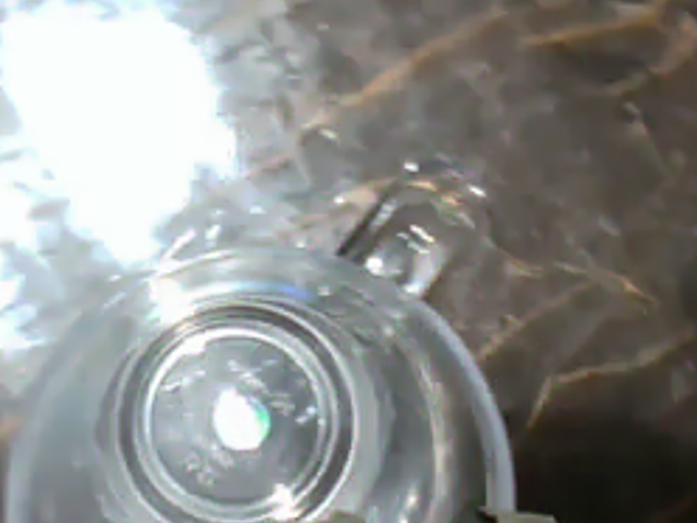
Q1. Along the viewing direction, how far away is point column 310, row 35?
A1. The distance between the lens and point column 310, row 35 is 35.3 centimeters.

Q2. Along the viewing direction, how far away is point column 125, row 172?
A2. The distance between the lens and point column 125, row 172 is 34.5 centimeters.

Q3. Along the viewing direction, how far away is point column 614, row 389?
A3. The distance between the lens and point column 614, row 389 is 36.1 centimeters.

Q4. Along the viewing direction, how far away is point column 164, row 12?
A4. The distance between the lens and point column 164, row 12 is 34.8 centimeters.

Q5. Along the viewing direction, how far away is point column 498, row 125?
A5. The distance between the lens and point column 498, row 125 is 35.9 centimeters.

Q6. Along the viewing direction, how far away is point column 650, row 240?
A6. The distance between the lens and point column 650, row 240 is 36.4 centimeters.

